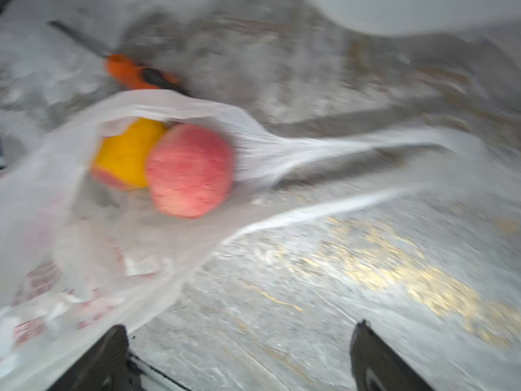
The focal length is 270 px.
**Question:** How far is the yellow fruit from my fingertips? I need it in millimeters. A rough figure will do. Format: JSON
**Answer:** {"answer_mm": 170}

